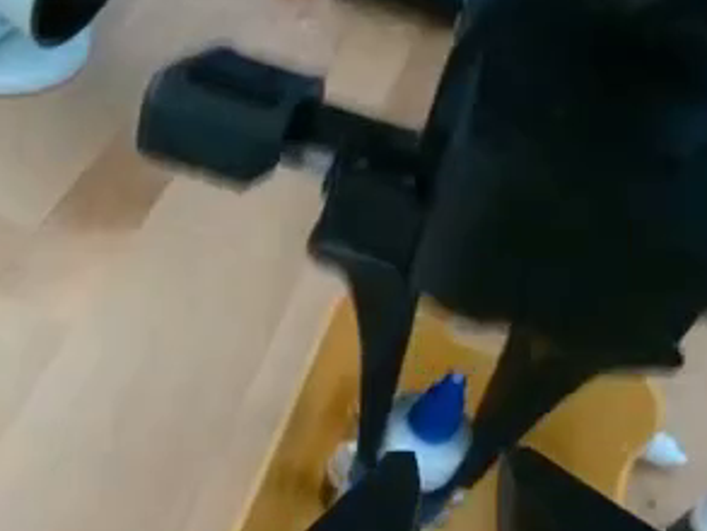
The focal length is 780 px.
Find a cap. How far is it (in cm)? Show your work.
Location: (435, 418)
Endpoints: (416, 435), (464, 387)
Size in the image = sqrt((464 - 416)^2 + (435 - 387)^2) = 68 px
Physical size: about 2.0 cm
Distance = focal length * physical size / size in the image = 780 * 2.0 / 68 = 22.9 cm
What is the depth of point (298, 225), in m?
0.452
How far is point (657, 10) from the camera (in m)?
0.138
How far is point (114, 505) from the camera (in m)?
0.343
